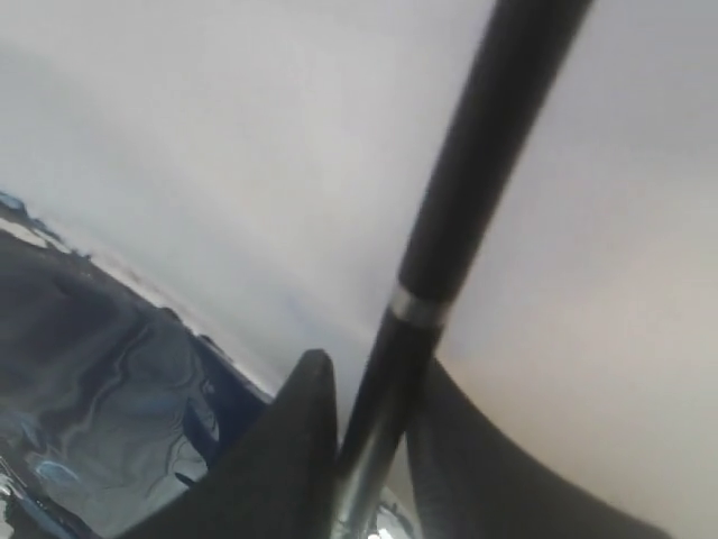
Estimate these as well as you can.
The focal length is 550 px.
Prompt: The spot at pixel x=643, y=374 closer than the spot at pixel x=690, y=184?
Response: no

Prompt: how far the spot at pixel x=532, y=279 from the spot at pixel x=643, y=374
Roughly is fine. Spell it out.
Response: thirty-one millimetres

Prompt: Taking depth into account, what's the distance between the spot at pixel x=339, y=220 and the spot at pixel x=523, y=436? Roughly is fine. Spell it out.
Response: seventy millimetres

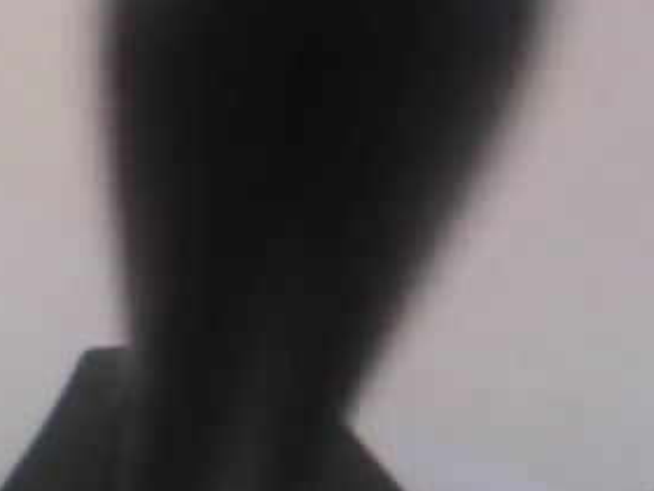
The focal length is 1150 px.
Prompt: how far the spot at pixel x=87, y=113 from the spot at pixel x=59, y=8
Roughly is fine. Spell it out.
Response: fifty-six millimetres

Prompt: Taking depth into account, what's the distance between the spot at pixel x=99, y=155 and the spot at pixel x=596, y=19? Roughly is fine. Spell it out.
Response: one hundred eighty-one millimetres

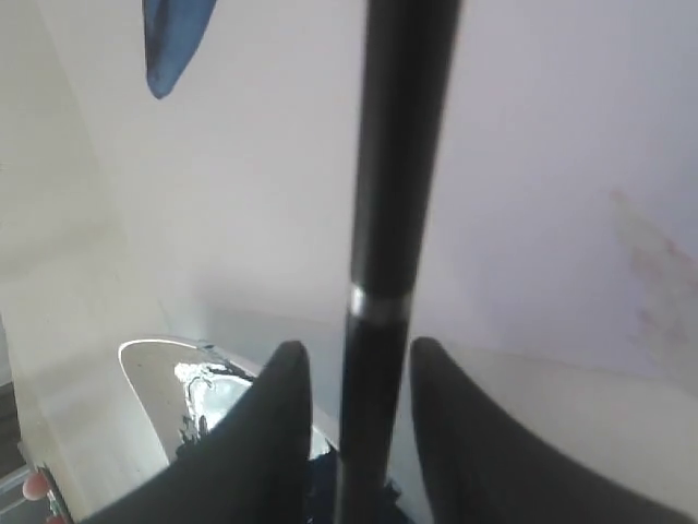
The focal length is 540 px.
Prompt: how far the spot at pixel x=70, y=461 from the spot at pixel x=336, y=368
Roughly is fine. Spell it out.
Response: one thousand sixty-six millimetres

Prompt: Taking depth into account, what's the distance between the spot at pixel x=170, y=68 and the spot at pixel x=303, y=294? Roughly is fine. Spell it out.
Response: one hundred three millimetres

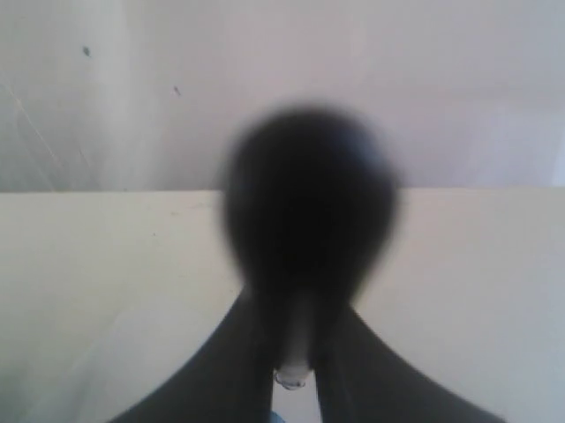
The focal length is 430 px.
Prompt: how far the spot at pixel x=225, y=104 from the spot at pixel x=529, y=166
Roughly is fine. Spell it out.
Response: four hundred millimetres

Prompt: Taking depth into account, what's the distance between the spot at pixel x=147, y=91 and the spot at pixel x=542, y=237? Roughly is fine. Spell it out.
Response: four hundred eighty-nine millimetres

